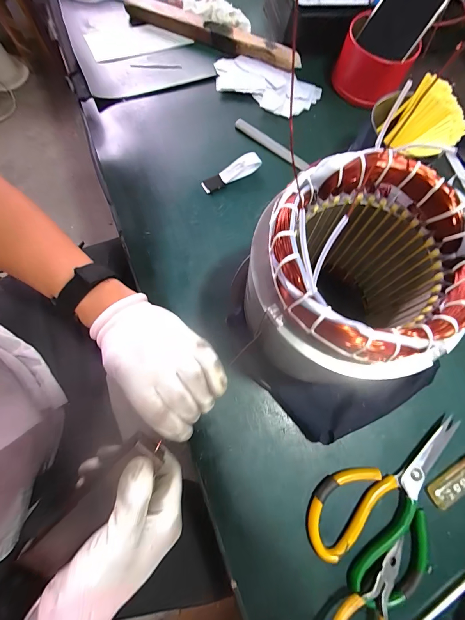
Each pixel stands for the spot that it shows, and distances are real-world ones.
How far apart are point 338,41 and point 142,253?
0.444 m

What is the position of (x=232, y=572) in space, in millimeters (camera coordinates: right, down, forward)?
(1, 246, 278)

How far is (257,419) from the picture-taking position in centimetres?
31.1

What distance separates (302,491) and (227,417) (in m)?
0.106

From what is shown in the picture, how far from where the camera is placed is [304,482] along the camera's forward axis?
0.987 feet

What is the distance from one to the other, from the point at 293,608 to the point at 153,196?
462 millimetres

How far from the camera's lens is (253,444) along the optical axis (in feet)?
1.006

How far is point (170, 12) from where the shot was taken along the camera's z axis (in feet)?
1.484

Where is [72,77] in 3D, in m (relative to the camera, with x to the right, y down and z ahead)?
(-0.228, -0.333, 0.421)

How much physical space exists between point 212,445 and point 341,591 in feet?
0.571

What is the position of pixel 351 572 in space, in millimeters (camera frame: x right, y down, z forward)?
(109, 239, 266)

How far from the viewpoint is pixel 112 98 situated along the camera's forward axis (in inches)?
16.32

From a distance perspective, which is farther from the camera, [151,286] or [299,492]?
[151,286]

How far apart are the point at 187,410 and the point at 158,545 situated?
10.6 cm

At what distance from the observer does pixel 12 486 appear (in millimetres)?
276

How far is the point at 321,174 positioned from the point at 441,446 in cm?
30.2

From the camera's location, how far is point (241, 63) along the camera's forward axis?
0.441 meters

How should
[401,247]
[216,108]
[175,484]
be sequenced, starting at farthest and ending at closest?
[216,108], [175,484], [401,247]

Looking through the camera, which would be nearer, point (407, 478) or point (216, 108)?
point (407, 478)

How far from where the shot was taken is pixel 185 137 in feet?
1.325

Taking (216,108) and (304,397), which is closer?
(304,397)

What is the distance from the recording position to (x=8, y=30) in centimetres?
134.6

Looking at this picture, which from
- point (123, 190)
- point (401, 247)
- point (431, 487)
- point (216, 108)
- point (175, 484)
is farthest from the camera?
point (216, 108)
